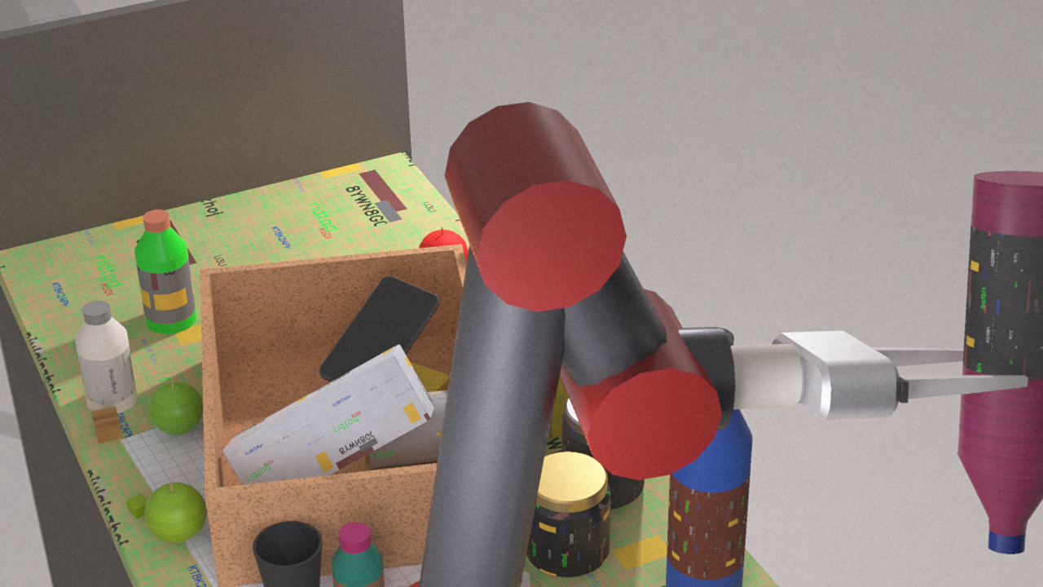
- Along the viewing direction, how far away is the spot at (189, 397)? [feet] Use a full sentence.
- The range from the camera to the spot at (189, 397) is 7 feet.
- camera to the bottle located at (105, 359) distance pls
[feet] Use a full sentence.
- The bottle located at (105, 359) is at a depth of 7 feet.
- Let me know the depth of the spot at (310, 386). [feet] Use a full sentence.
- The spot at (310, 386) lies at roughly 7 feet from the camera.
